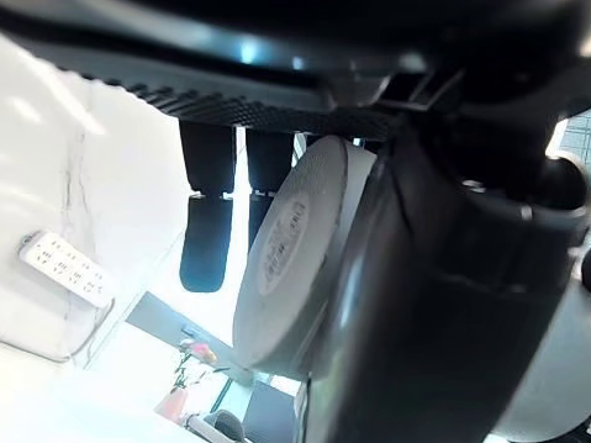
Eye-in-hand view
Q: Next: point (x=57, y=320) or point (x=138, y=59), which is closer to the camera? Tell me briefly.
A: Point (x=138, y=59).
Q: Now find how far point (x=138, y=59) is from point (x=57, y=320). Answer in centimeters. Answer in a sentence.
A: My estimate is 95.0 cm.
Q: I wonder if point (x=446, y=341) is further away from the camera than point (x=31, y=273). Yes or no?
A: No
Q: Find the distance between point (x=74, y=267) and the camera. Answer in centimeters. Tell me briefly.
A: Depth: 83.0 cm.
Q: From where this photo was taken, how far away is point (x=91, y=138), in centimeters? Tell me briefly.
A: About 81.7 cm.
Q: what depth is point (x=178, y=399) at
Answer in centimeters. Answer in a sentence.
A: I'd say 92.2 cm.
Q: Roughly how far is point (x=31, y=273) from point (x=74, y=267) in the actual scene, in centimeters? Answer in a sentence.
A: My estimate is 6.8 cm.
